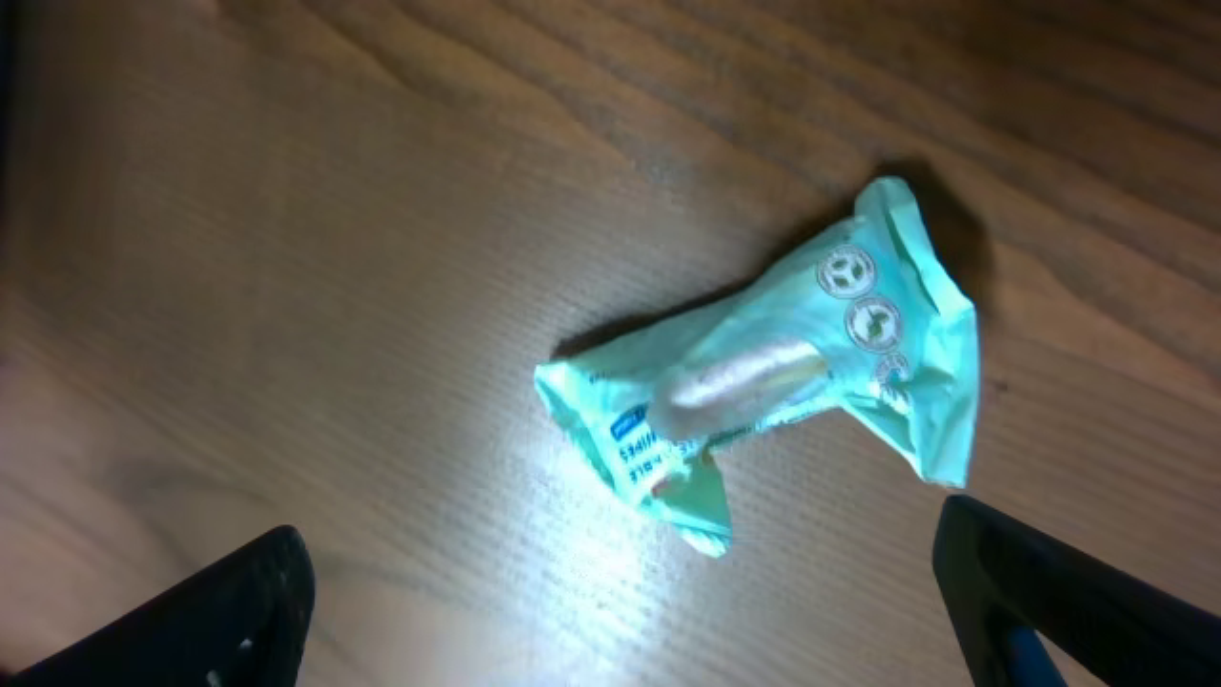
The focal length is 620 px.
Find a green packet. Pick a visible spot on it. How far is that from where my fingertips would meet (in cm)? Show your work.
Where the fingertips would meet: at (603, 568), depth ≈ 9.5 cm
Green packet: at (846, 334), depth ≈ 15.1 cm
Forward = object depth − fingertip depth = 15.1 − 9.5 = 5.6 cm
Right of the fingertips ≈ 5.9 cm
Down from the fingertips ≈ -3.6 cm
Straight-line distance = √(forward² + right² + down²) = √(5.6² + 5.9² + (-3.6)²) = 8.9 cm
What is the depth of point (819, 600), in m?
0.21
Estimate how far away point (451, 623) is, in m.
0.26
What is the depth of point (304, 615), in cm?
9.5
